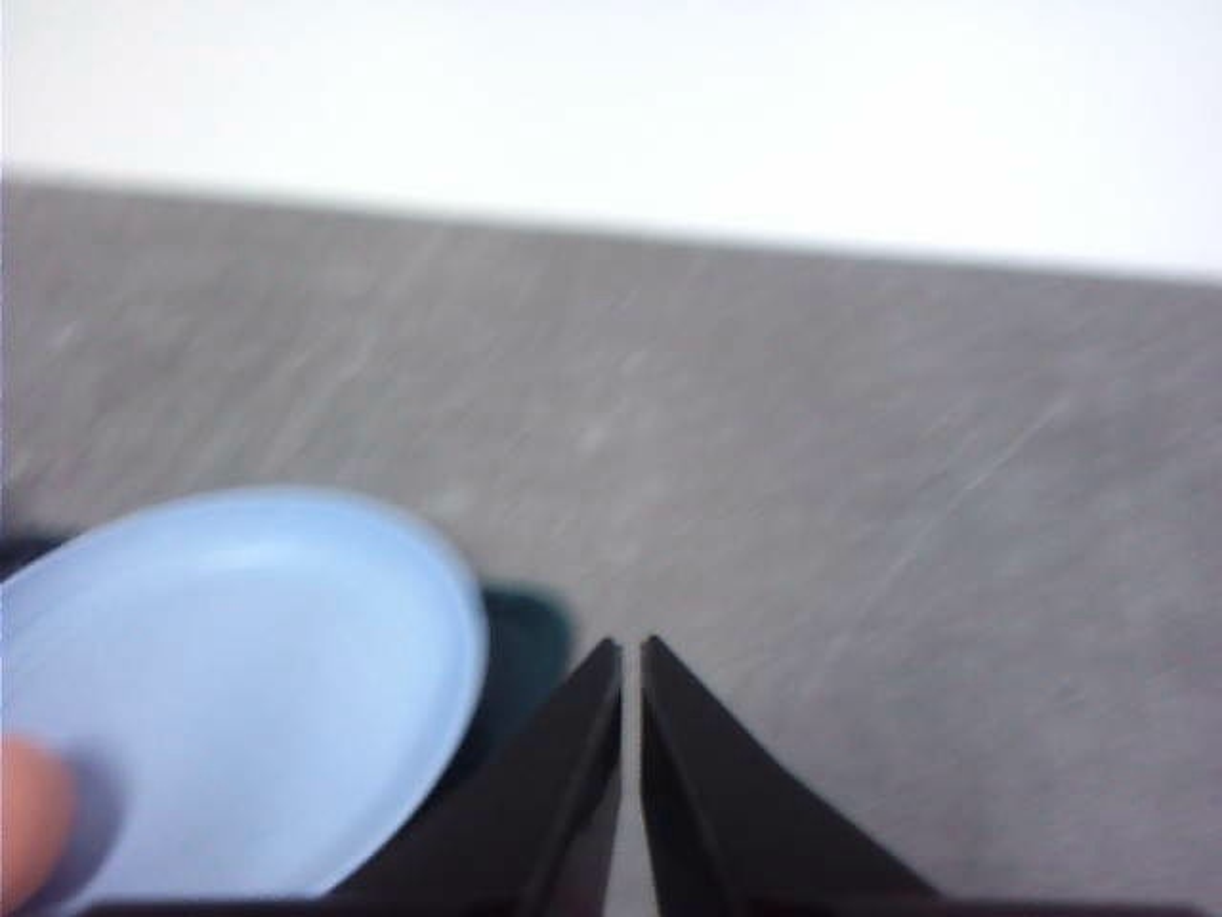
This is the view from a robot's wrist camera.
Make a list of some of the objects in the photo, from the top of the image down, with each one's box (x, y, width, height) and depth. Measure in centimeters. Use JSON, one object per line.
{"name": "light blue plate", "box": [2, 487, 485, 424], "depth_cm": 32.6}
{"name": "dark green object", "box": [430, 583, 143, 221], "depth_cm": 36.4}
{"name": "orange round object", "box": [0, 737, 74, 178], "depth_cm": 26.0}

